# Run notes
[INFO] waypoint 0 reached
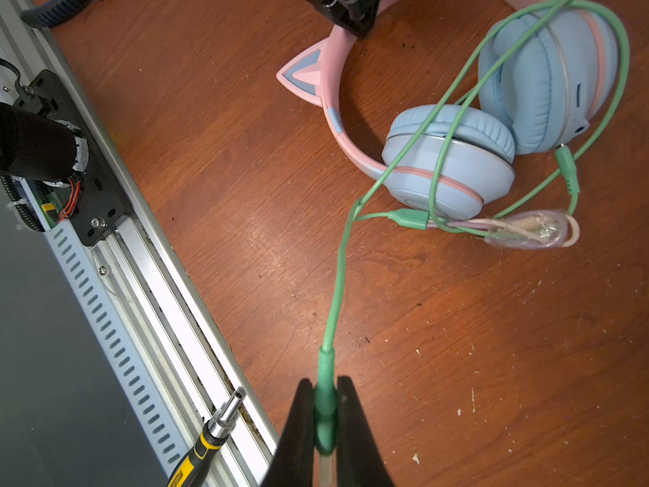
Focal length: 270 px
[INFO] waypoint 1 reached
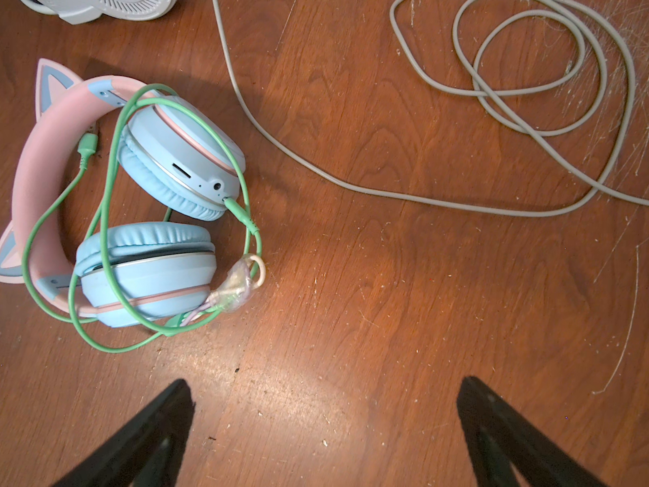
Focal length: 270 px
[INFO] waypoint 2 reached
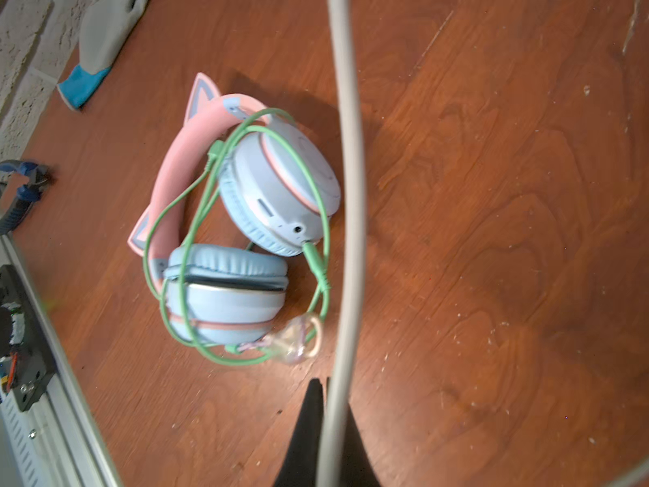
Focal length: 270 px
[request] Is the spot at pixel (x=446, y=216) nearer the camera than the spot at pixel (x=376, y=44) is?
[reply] yep
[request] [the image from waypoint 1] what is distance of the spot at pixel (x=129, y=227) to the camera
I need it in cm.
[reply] 16.4
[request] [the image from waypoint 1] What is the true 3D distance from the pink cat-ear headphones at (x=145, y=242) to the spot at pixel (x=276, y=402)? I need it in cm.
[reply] 15.5
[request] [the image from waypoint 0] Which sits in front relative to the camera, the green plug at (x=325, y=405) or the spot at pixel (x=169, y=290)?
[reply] green plug at (x=325, y=405)
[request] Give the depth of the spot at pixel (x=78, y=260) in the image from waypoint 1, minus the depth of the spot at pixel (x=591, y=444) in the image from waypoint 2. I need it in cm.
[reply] 2.3
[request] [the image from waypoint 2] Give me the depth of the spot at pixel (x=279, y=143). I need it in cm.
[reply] 15.4
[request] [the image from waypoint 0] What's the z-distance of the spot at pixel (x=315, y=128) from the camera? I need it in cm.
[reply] 26.3
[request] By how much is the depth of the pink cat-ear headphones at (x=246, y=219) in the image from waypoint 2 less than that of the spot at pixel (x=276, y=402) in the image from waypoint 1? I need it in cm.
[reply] 7.1
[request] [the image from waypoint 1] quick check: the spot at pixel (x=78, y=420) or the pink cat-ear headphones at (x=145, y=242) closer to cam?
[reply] pink cat-ear headphones at (x=145, y=242)
